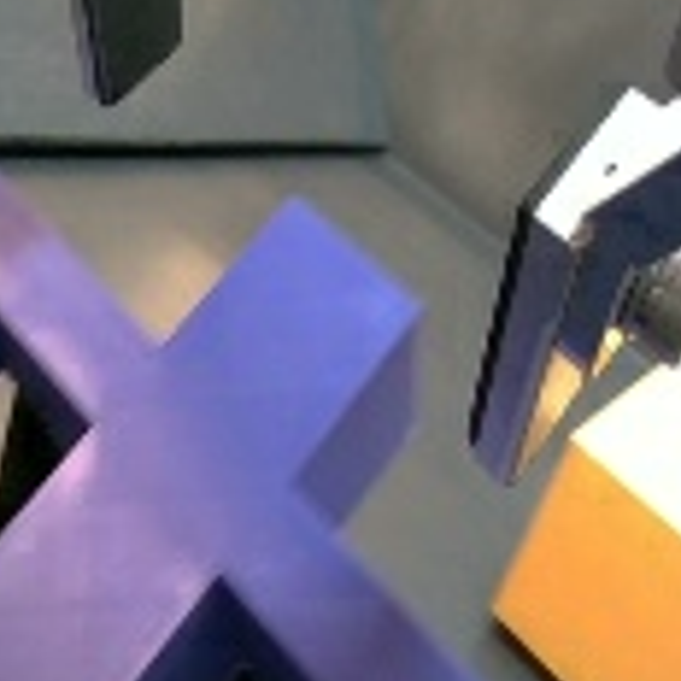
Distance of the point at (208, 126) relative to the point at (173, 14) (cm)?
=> 29.9 centimeters
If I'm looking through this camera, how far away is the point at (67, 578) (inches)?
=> 5.3 inches
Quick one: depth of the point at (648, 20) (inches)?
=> 21.5 inches
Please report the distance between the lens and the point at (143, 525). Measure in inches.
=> 5.5 inches
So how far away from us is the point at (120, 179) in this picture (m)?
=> 0.402 meters
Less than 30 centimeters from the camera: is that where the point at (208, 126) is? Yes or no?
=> no
